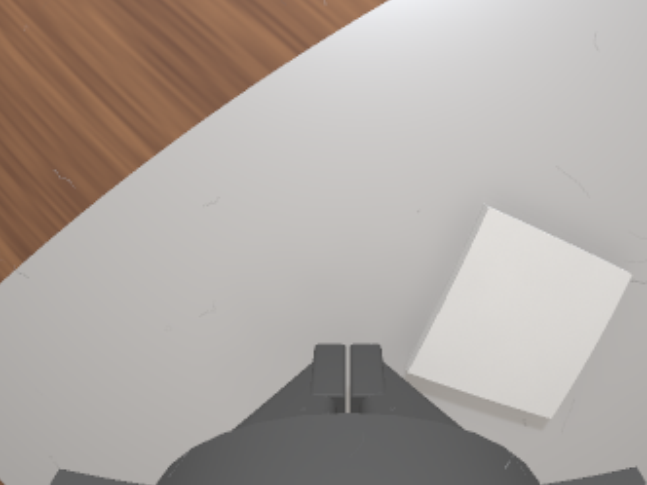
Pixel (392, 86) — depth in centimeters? 12.6 centimeters
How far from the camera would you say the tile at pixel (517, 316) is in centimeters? 13.3 centimeters
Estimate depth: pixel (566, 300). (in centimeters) 13.1 centimeters
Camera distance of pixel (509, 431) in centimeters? 14.9 centimeters
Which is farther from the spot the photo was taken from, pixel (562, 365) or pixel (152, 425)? Pixel (152, 425)
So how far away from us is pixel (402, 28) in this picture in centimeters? 12.2 centimeters
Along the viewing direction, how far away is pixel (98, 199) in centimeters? 14.0 centimeters
